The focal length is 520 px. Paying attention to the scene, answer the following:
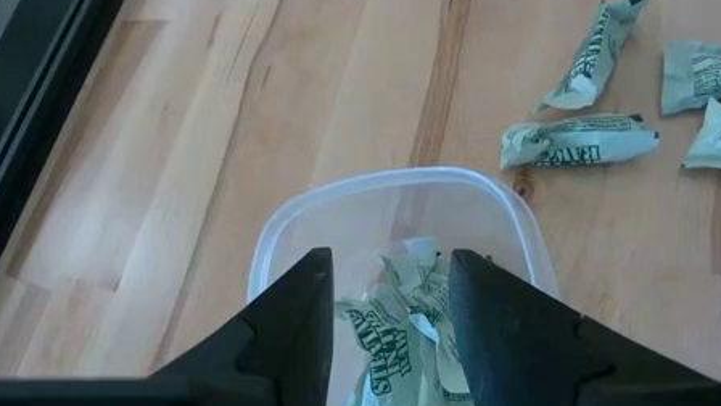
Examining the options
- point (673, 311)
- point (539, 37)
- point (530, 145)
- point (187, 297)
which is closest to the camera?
point (673, 311)

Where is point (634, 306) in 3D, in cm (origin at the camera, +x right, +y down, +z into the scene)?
(9.0, 3.4, 17.3)

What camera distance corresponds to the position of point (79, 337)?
0.255m

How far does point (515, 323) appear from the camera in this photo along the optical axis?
0.247ft

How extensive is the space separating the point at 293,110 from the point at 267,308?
0.616 feet

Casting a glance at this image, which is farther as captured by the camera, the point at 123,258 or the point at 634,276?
the point at 123,258

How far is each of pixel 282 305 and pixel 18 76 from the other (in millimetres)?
2223

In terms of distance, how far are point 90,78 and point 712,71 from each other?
0.327 m

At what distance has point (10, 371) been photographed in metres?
0.264

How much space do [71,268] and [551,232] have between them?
23.8 centimetres

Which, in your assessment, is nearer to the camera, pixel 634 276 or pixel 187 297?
pixel 634 276

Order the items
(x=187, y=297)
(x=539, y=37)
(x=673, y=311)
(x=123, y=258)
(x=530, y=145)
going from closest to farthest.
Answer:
1. (x=673, y=311)
2. (x=530, y=145)
3. (x=539, y=37)
4. (x=187, y=297)
5. (x=123, y=258)

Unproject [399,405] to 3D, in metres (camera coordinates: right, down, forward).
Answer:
(0.013, 0.066, 0.173)

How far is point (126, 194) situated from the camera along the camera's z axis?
276mm

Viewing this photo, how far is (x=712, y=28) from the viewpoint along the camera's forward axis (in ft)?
0.638

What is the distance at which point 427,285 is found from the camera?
0.183 meters

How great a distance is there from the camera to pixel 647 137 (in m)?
0.179

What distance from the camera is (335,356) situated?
0.662 ft

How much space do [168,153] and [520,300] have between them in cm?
23.6

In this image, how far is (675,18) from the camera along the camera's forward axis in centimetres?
20.1

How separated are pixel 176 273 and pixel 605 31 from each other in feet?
0.691

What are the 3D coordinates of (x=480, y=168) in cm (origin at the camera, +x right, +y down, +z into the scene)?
(4.8, -1.4, 20.9)
